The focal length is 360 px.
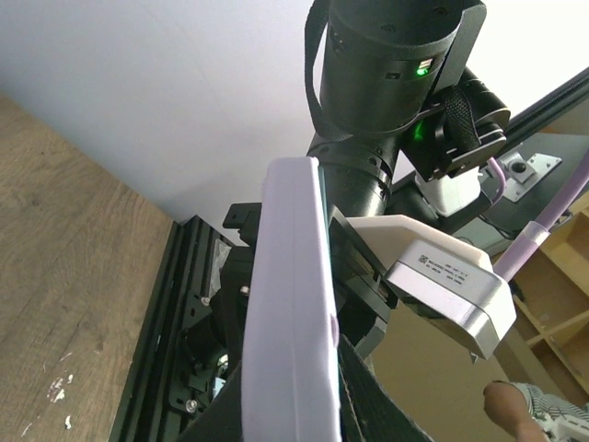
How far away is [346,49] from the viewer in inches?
6.15

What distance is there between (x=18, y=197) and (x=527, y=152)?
968mm

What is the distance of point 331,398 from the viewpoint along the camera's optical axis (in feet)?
0.192

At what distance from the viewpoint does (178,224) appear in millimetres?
713

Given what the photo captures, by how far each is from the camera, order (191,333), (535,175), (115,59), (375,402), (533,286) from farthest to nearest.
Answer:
(533,286)
(535,175)
(115,59)
(191,333)
(375,402)

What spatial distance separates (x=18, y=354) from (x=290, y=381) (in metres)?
0.418

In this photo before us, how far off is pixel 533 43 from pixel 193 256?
73.0 cm

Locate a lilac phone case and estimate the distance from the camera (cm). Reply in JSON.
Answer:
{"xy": [290, 322], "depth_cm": 6.7}

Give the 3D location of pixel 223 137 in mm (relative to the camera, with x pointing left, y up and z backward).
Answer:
(142, 164, -682)

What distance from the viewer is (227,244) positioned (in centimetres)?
80.5

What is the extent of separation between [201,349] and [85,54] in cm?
50.0

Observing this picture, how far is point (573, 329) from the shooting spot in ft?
9.875

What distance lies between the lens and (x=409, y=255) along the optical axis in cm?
14.5

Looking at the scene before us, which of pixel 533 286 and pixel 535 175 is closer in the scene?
pixel 535 175

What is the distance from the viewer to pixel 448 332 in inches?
5.66

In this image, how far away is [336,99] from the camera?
18.2 cm

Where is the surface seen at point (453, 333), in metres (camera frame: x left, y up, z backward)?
(-0.061, -0.043, -0.141)

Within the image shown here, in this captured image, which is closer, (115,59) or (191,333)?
(191,333)
